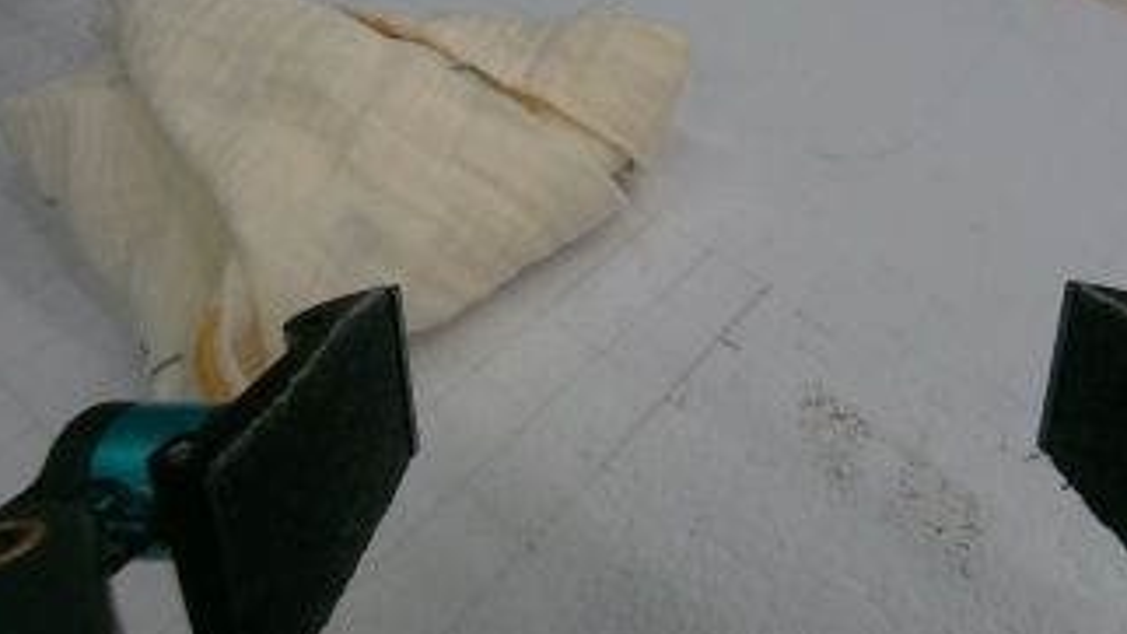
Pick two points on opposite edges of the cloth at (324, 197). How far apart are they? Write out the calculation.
Actual size ≈ 14.0 cm
Edge pixels: (19, 156), (592, 233)
Apparent size = √((592 - 19)² + (233 - 156)²) = 578 px
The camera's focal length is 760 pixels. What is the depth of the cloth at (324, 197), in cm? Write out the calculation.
Distance = focal length · actual size / apparent size = 760 · 14.0 / 578 = 18.4 cm
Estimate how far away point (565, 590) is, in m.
0.15
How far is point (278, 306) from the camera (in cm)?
15.6
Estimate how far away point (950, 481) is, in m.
0.17
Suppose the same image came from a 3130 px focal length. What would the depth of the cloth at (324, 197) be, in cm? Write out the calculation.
Distance = focal length · actual size / apparent size = 3130 · 14.0 / 578 = 75.8 cm
